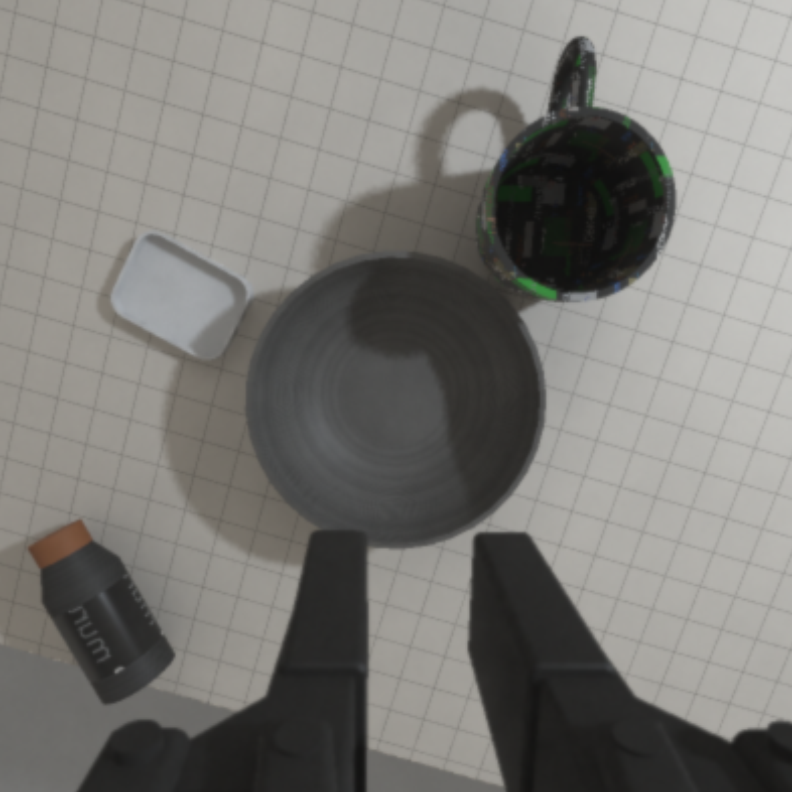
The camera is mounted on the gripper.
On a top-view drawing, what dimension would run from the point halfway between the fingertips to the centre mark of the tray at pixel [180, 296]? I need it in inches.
around 5 in

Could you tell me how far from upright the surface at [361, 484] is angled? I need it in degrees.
around 48°

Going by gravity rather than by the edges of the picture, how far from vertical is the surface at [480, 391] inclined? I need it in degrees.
around 54°

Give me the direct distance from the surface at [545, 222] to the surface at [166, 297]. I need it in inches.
around 8 in

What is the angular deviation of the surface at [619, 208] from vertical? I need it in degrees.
around 5°

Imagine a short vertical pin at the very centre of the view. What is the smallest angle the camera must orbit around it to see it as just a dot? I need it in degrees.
around 7°

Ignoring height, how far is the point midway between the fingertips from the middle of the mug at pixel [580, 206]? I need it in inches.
around 5 in

